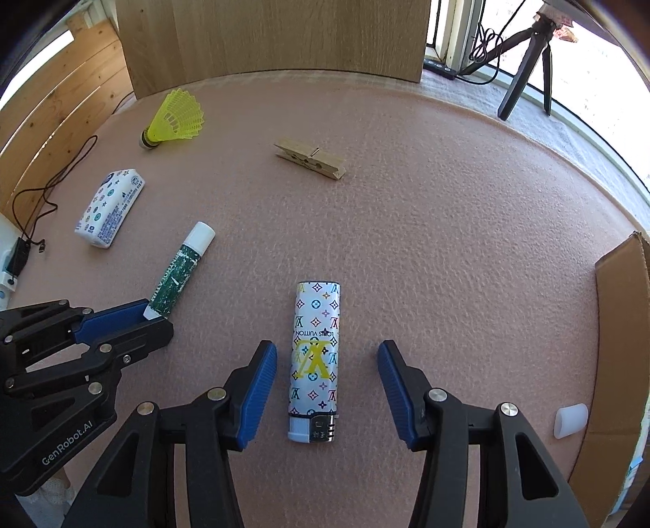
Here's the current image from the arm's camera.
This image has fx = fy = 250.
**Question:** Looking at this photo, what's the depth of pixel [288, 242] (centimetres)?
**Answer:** Depth: 15.0 cm.

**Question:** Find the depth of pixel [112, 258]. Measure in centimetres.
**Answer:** Pixel [112, 258] sits about 15.9 cm away.

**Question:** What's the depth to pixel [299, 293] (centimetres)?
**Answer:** It's about 12.8 cm away.

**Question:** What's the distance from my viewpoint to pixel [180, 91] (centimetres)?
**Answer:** It's 17.2 cm away.

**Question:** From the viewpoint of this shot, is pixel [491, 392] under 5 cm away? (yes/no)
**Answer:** No

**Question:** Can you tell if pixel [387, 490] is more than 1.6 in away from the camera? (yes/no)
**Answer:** Yes

